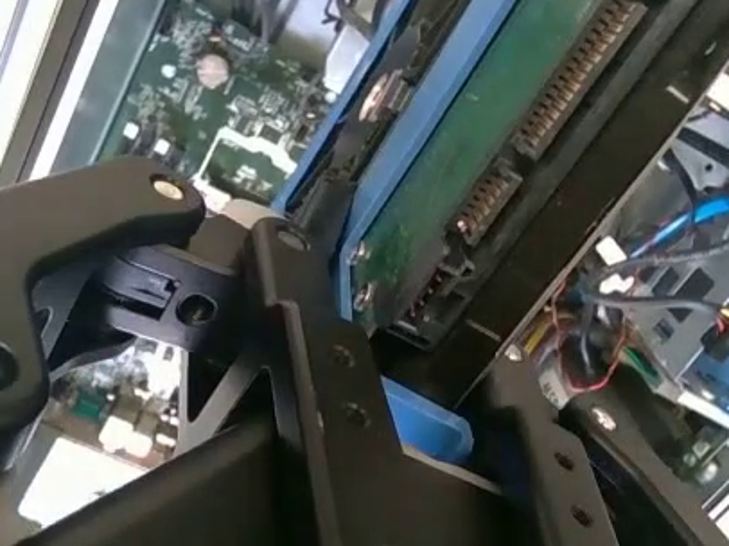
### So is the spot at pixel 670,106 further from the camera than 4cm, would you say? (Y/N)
Y.

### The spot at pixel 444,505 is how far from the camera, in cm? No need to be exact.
~9cm.

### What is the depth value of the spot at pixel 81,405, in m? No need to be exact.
~0.53m.

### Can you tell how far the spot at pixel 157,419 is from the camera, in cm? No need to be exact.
~54cm.

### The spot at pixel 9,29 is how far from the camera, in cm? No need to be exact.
~45cm.

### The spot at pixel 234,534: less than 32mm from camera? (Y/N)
N.

